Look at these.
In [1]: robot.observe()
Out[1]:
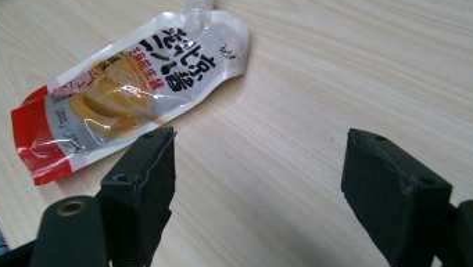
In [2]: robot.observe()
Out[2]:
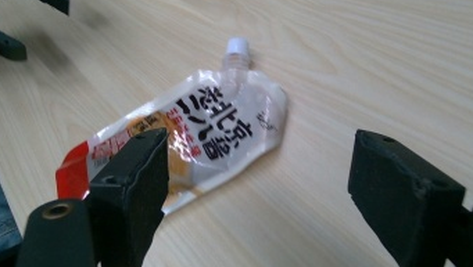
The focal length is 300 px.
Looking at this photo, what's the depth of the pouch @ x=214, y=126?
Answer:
Around 8.2 inches
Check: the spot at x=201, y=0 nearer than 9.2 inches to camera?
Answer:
No
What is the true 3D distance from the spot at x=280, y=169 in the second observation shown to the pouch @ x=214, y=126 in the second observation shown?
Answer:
Around 2.1 inches
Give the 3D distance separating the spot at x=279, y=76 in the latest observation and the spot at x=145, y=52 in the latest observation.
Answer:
Around 5.4 inches
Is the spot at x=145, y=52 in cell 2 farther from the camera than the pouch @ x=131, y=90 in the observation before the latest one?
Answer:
Yes
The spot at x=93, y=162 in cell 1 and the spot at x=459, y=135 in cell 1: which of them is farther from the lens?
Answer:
The spot at x=93, y=162 in cell 1
